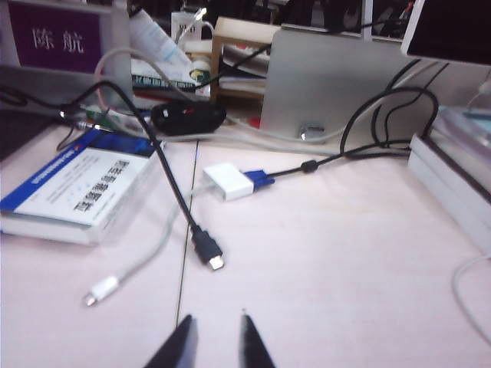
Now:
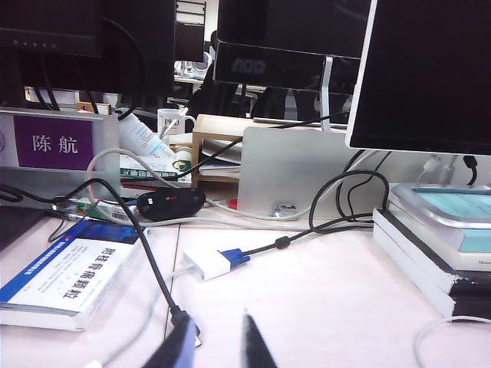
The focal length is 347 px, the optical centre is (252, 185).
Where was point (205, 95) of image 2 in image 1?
[222, 3]
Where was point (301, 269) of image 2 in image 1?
[330, 195]
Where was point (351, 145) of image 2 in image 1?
[409, 52]
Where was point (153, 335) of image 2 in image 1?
[173, 253]
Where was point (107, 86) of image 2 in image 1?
out of view
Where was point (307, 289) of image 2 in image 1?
[336, 216]
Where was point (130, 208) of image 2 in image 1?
[144, 118]
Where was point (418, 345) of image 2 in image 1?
[457, 281]
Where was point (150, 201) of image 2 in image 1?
[166, 113]
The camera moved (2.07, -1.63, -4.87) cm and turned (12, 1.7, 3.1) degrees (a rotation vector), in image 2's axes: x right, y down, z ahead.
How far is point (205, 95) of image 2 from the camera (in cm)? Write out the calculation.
In image 1: (222, 3)
Lens distortion: small
Corrected for the turn = (222, 3) rotated by (-12, -1.7, -3.1) degrees = (207, 89)
Disparity in y = 89 - 95 = -6 px, too small to triangulate
Depth by eye ≈ 174.9 cm
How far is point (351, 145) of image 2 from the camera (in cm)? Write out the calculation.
In image 1: (409, 52)
Lens distortion: small
Corrected for the turn = (409, 52) rotated by (-12, -1.7, -3.1) degrees = (383, 124)
Disparity in x = 383 - 351 = 32 px
Pixels from centre = 383 - 252 = 131 px
Depth = (focal length × move right - pixels from centre × move ahead) / disparity = (347 × 2.07 - 131 × (-4.87)) / 32 = (718.29 - (-637.97)) / 32 = 1356.26 / 32 = 42.4 cm
